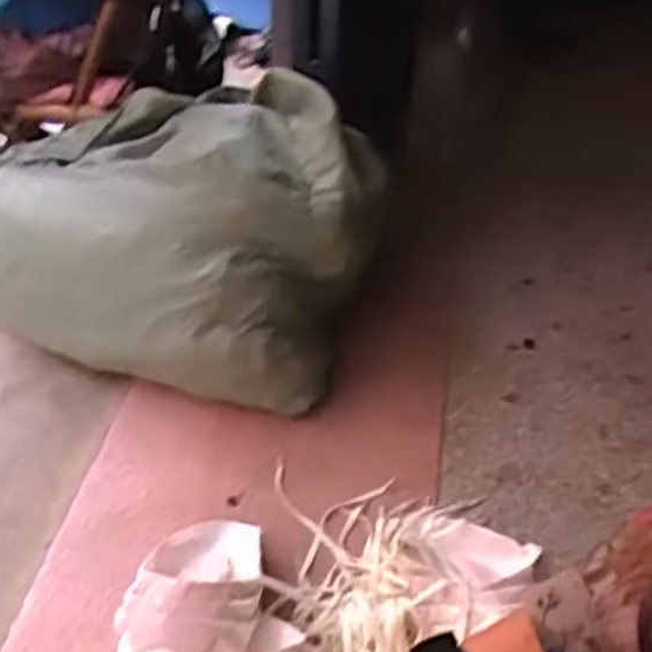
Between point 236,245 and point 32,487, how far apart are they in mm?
472

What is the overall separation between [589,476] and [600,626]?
96.2cm

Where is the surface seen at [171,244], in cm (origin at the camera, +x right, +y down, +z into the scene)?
(-23.0, -12.1, 121.6)

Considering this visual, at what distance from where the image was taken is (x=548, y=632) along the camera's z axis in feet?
1.016

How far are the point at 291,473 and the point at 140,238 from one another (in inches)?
16.43

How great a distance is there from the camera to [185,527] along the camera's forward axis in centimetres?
111.7

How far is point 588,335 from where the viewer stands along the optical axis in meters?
1.460

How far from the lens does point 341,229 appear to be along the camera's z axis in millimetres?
1208

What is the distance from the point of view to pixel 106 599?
3.359ft

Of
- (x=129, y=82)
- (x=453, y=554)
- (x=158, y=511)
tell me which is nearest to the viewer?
(x=453, y=554)

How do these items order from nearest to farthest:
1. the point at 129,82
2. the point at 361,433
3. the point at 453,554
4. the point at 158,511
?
the point at 453,554
the point at 158,511
the point at 361,433
the point at 129,82

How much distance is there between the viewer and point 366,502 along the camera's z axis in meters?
1.150

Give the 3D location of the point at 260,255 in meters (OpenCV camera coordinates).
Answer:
(-0.099, -0.107, 1.235)

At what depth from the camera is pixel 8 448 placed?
1.255 metres

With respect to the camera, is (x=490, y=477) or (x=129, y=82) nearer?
(x=490, y=477)

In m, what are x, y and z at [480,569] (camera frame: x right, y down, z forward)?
(0.201, 0.317, 1.032)

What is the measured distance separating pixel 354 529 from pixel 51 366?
0.620 m

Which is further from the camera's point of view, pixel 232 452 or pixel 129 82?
pixel 129 82

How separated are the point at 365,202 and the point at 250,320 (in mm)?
243

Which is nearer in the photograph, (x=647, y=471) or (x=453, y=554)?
(x=453, y=554)

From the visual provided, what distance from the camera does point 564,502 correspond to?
1.159m

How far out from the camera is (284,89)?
1408 millimetres

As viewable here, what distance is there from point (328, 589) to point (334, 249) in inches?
19.91
